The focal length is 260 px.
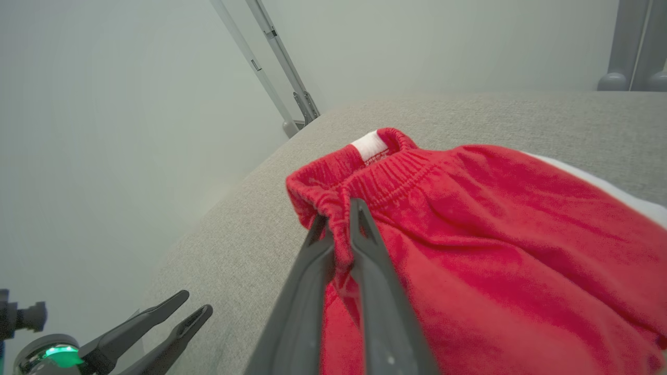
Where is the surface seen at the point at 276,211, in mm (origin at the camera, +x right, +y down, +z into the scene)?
(-68, 30, 310)

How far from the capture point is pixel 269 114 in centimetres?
86.9

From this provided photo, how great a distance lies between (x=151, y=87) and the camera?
2.019ft

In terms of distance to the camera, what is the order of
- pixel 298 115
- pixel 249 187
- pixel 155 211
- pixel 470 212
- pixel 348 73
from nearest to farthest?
pixel 470 212, pixel 249 187, pixel 155 211, pixel 348 73, pixel 298 115

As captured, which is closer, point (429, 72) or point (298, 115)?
point (429, 72)

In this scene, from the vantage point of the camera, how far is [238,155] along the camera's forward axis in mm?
819

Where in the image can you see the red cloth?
[495,250]

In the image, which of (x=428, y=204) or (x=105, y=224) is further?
(x=105, y=224)

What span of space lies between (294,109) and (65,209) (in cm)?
91.4

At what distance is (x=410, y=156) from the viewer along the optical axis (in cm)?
15.3

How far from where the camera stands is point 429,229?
0.477ft

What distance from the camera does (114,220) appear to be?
0.56 meters

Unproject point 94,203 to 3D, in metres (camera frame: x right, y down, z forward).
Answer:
(-0.518, 0.037, 0.539)

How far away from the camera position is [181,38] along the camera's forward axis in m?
0.64

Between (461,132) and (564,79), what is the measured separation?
395 millimetres

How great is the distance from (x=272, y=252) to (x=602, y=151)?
11.52 inches

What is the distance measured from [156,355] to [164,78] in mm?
671

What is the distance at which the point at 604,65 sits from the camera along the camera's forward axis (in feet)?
1.39
